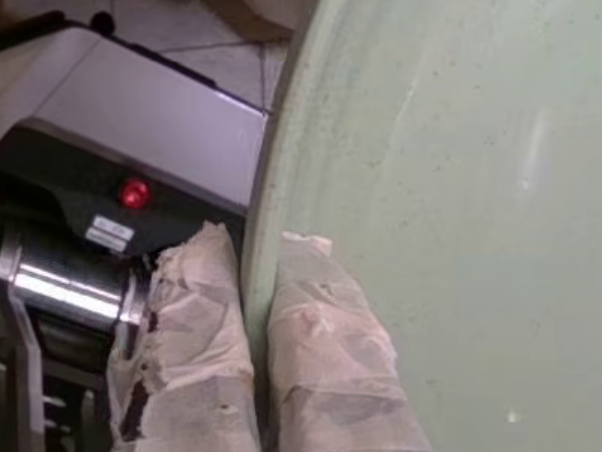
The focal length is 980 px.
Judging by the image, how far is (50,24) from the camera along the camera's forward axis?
857mm

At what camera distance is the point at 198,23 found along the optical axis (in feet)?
3.701

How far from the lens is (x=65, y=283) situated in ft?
3.005

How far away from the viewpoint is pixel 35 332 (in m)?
0.893

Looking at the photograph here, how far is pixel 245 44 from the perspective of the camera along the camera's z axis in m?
1.168

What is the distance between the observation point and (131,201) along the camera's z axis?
89.8 cm

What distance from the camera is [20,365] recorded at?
82.9 cm

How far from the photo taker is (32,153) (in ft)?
2.791
